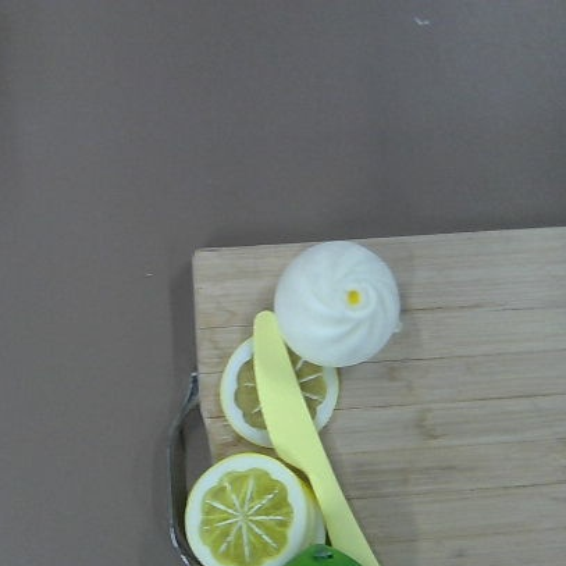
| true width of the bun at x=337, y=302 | 5.7 cm |
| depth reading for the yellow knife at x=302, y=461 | 31.4 cm |
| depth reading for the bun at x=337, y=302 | 28.9 cm |
